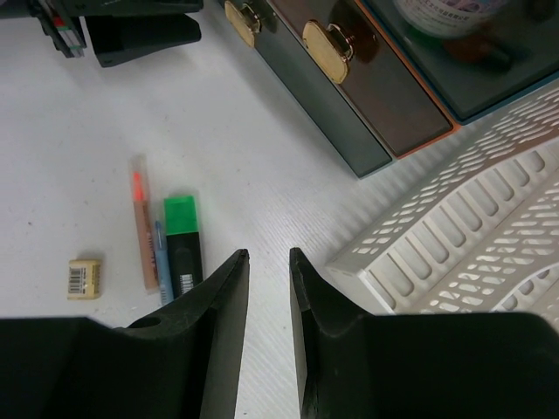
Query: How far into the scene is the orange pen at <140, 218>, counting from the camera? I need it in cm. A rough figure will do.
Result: 30
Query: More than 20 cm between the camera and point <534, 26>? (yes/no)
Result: no
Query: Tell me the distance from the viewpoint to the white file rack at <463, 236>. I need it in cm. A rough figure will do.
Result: 33
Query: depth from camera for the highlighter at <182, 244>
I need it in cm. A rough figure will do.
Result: 29
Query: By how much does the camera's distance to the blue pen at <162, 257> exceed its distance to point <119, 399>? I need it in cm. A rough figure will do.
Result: 25
